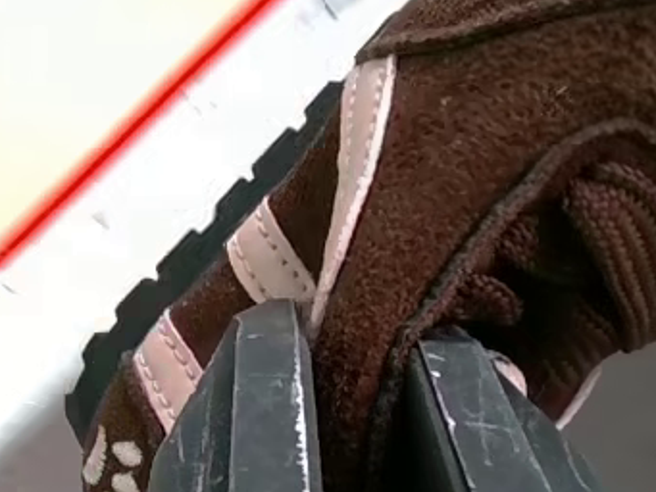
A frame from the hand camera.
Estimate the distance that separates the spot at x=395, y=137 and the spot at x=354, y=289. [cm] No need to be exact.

Looks like 2 centimeters.

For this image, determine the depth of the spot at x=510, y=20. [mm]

Roughly 91 millimeters from the viewpoint.

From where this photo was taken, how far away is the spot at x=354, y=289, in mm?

It's 88 millimeters away.

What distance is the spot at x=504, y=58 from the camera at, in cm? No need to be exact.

9 centimeters.

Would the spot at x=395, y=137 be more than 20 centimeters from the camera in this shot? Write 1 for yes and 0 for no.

0

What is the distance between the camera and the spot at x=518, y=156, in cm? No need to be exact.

Its depth is about 9 centimeters.

